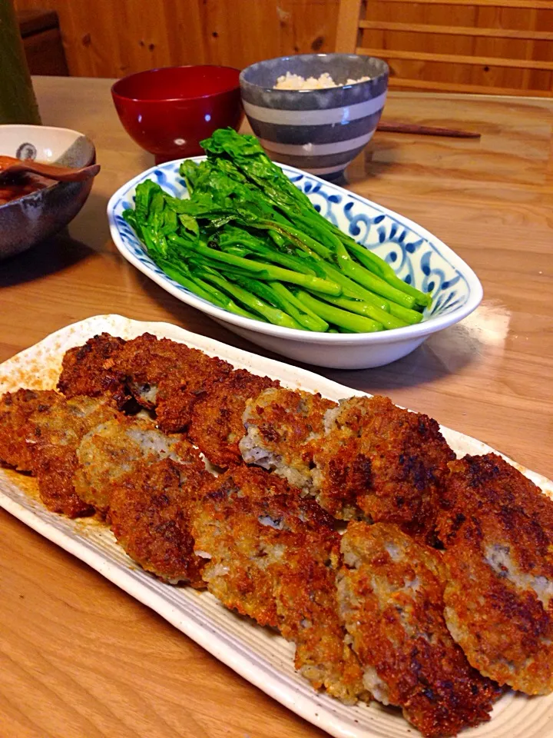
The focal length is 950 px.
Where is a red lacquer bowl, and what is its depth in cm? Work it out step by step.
Pixel: (177, 108)
Endpoints: (119, 117), (239, 97)
Span in pixels = √((239 − 119)² + (117 − 97)²) = 122 px
True span ≈ 10.0 cm
Depth = focal length × true span / span in pixels = 950 × 10.0 / 122 = 77.9 cm
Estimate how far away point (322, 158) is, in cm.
74.7
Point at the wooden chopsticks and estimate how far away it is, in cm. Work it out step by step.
Pixel: (425, 130)
Endpoints: (378, 126), (480, 135)
Span in pixels = √((480 − 378)² + (135 − 126)²) = 102 px
True span ≈ 9.4 cm
Depth = focal length × true span / span in pixels = 950 × 9.4 / 102 = 87.5 cm
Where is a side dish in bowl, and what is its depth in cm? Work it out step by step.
Pixel: (289, 257)
Endpoints: (114, 195), (465, 315)
Span in pixels = √((465 − 114)² + (315 − 195)²) = 371 px
True span ≈ 24.5 cm
Depth = focal length × true span / span in pixels = 950 × 24.5 / 371 = 62.7 cm
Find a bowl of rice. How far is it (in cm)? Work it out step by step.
Pixel: (315, 108)
Endpoints: (246, 114), (384, 101)
Span in pixels = √((384 − 246)² + (114 − 101)²) = 139 px
True span ≈ 10.8 cm
Depth = focal length × true span / span in pixels = 950 × 10.8 / 139 = 73.8 cm
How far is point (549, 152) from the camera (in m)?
0.81
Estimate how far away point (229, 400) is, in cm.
52.3
